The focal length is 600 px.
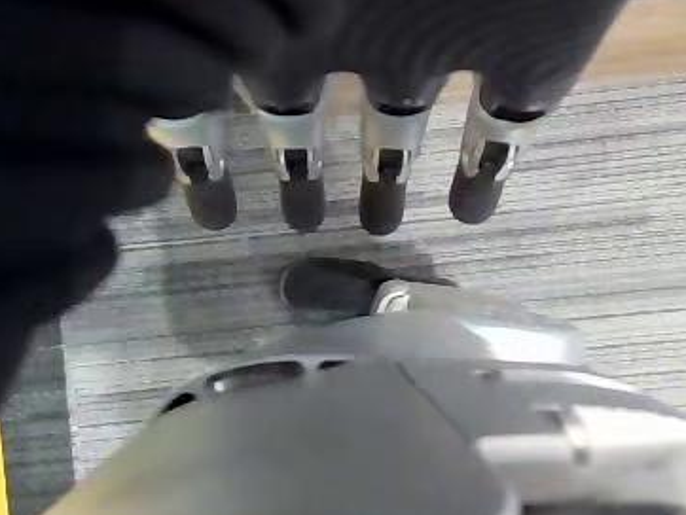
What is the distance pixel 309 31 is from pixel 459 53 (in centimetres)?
3.0

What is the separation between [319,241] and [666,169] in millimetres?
369

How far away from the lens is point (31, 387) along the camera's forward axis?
0.613 m

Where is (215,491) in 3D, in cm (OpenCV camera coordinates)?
(-2.1, 3.8, 9.7)

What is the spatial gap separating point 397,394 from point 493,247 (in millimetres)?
537

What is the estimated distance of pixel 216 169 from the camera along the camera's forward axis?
177 millimetres

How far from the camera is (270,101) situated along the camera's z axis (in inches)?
4.30

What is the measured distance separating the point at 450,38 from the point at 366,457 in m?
0.071

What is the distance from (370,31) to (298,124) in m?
0.043

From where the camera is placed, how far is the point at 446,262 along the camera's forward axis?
63.0cm

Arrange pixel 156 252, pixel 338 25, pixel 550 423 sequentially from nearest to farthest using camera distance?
1. pixel 338 25
2. pixel 550 423
3. pixel 156 252

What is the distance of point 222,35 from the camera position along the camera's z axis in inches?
2.64

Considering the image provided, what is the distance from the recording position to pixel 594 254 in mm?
632

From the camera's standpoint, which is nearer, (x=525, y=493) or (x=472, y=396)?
(x=525, y=493)

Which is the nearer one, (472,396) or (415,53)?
(415,53)

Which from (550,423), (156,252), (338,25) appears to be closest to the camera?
(338,25)

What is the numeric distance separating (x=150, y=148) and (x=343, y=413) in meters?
0.068

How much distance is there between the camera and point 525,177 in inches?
25.04

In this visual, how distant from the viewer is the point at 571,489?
99mm

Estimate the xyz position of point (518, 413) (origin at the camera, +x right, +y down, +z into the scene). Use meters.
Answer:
(0.034, 0.031, 0.119)

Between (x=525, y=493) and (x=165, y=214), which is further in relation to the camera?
(x=165, y=214)

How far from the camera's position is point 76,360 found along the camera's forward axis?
1.996 ft

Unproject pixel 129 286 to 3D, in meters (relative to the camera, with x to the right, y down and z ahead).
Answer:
(-0.217, 0.030, 0.602)
